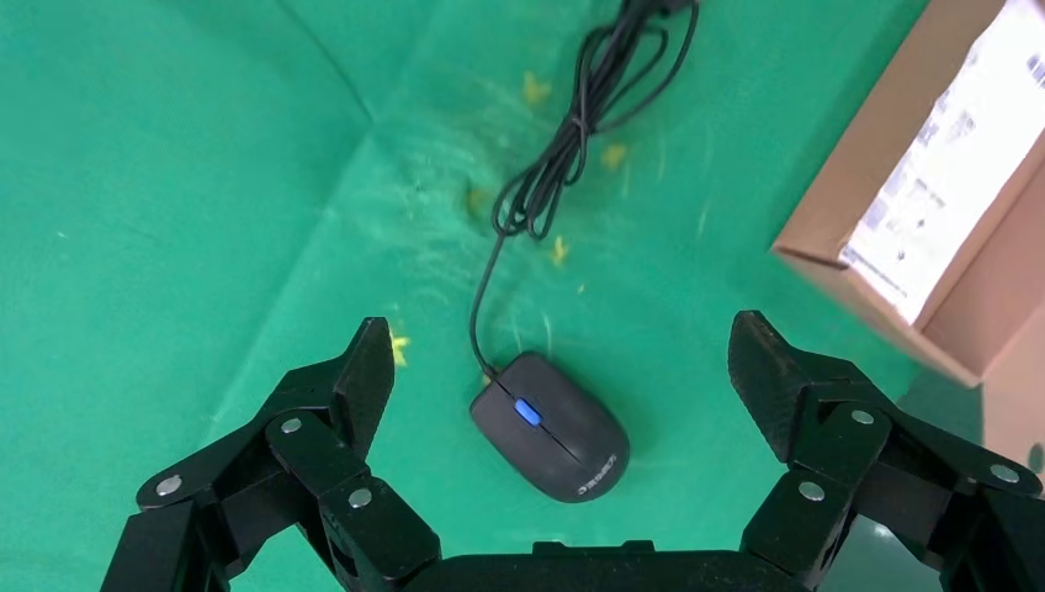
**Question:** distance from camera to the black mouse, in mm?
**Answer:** about 310 mm

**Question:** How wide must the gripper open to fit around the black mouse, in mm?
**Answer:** about 63 mm

